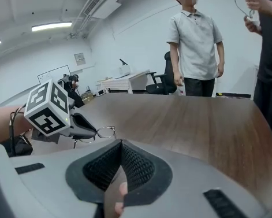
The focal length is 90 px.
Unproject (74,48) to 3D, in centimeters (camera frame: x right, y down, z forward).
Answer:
(-261.6, -256.9, 264.6)

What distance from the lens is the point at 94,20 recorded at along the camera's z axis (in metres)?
2.14

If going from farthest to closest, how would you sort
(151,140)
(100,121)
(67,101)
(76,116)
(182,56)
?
(182,56)
(100,121)
(151,140)
(76,116)
(67,101)

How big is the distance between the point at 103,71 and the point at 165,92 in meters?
3.09

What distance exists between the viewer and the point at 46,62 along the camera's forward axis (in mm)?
1939

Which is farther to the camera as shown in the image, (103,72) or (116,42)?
(103,72)

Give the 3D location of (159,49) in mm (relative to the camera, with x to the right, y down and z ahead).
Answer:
(631, -1446, 1867)

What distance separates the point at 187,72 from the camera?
67.4 centimetres

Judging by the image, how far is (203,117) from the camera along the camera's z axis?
316 mm

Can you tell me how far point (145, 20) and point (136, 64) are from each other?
1242mm

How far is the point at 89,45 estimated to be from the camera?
3093 millimetres

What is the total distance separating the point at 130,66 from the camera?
8.503 ft

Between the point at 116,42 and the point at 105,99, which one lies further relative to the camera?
the point at 116,42

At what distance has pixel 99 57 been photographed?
3136 millimetres

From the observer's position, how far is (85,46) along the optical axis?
2983 millimetres

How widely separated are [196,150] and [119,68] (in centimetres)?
203.7

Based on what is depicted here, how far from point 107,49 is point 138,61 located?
146.8 cm
